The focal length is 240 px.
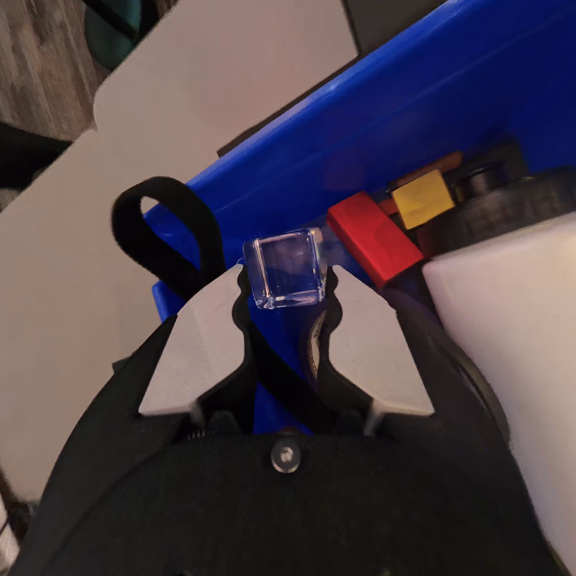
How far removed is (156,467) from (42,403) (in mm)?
553

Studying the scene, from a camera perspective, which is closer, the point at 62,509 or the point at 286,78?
the point at 62,509

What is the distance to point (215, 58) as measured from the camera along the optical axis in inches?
8.19

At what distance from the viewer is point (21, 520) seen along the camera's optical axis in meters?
0.46

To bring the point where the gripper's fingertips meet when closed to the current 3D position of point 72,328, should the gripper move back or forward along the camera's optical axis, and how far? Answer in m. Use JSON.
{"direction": "forward", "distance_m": 0.207}

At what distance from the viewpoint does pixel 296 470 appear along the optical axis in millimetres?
47

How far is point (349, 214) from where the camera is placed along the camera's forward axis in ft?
0.52

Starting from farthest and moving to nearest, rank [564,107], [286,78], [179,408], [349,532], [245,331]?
1. [286,78]
2. [564,107]
3. [245,331]
4. [179,408]
5. [349,532]

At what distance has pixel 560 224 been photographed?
0.09 metres

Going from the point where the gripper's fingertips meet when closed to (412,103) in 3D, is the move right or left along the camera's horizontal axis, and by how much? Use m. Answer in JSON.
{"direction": "right", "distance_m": 0.049}

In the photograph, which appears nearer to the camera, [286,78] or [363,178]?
[363,178]

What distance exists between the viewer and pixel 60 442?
0.40 meters

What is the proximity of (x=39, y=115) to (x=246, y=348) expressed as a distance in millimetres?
2213

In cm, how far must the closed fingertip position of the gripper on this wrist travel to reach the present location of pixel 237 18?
21.9

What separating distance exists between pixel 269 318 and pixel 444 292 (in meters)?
0.12

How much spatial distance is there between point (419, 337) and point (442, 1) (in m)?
0.21

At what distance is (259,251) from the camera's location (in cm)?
12.7

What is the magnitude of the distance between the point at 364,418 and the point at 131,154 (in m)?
0.33

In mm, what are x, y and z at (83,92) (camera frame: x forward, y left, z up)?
(1248, 1056, 1011)

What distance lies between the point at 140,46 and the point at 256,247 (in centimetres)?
27.3

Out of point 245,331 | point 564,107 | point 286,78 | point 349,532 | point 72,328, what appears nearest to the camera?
point 349,532

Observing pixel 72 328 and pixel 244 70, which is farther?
pixel 72 328

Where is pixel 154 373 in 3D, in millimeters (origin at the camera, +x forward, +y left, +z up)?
(70, 39, -25)

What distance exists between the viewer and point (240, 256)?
7.37 inches

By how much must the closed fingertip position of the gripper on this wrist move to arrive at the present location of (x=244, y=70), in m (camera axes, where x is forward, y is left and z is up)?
(0.057, 0.037, 0.169)

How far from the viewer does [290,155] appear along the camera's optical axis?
0.11m

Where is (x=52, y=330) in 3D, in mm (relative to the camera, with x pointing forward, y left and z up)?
(370, 360, -65)
